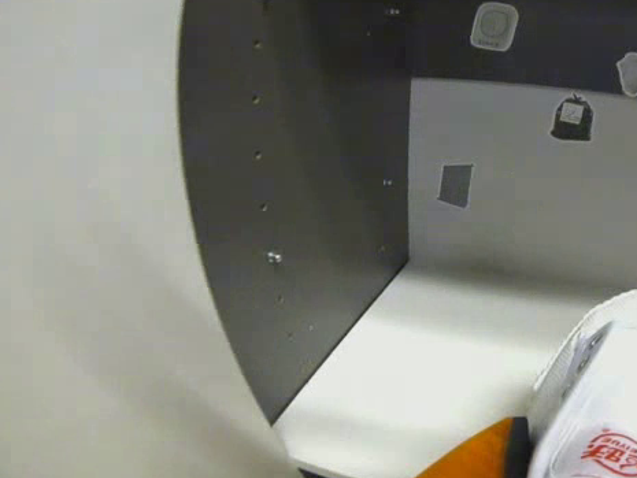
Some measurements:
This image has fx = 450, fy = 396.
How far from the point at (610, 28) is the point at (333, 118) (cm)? 23.4 cm.
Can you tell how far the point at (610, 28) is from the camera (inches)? 9.9 in.
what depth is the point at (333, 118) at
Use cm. 27.6 cm.
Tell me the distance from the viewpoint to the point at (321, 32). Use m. 0.236 m.
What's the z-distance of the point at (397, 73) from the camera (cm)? 33.7 cm.
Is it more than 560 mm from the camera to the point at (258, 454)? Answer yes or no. No.
